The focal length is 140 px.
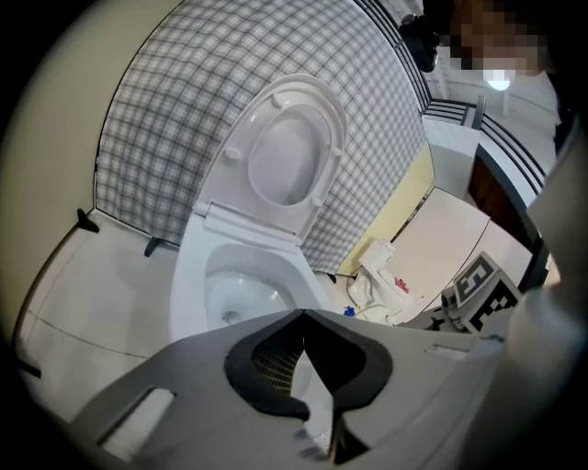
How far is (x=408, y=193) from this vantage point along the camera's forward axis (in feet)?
3.878

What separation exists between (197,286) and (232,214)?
0.232 meters

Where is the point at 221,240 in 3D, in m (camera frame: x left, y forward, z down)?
(0.183, 0.318, 0.010)

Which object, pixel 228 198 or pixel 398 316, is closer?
pixel 228 198

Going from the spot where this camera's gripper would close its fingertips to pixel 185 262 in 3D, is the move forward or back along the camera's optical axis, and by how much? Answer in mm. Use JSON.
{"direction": "forward", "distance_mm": 92}

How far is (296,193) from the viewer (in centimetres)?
48.6

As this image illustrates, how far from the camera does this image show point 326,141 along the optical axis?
41.1 centimetres

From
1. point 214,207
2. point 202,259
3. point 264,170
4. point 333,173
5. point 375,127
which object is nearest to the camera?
point 202,259

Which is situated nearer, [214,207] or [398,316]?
[214,207]

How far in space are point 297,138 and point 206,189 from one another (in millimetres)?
319

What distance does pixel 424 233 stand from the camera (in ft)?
4.438

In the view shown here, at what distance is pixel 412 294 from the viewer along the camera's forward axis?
125.0cm

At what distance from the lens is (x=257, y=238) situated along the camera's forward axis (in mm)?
396

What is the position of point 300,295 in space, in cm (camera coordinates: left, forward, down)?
(-1.2, 37.5, 16.7)

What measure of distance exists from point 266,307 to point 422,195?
2016 millimetres

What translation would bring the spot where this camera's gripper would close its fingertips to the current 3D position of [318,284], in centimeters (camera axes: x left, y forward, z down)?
(-5.6, 28.7, 8.9)

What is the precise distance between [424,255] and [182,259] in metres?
2.021

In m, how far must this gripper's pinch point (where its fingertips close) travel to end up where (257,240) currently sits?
0.305

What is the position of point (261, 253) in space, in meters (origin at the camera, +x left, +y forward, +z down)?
(0.104, 0.401, 0.053)

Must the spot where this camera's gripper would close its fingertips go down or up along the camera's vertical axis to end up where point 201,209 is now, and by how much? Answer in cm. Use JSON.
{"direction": "up", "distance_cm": 12.0}

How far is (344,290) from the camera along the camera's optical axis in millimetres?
1346

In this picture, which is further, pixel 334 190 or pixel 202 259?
pixel 334 190

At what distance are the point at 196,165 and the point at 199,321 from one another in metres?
0.602

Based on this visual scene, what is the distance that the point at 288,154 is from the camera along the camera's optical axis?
0.412m

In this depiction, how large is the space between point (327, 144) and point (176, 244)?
2.797ft

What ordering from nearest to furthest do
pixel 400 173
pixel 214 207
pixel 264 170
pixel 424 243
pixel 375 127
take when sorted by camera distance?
pixel 214 207
pixel 264 170
pixel 375 127
pixel 400 173
pixel 424 243

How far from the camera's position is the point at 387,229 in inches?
53.47
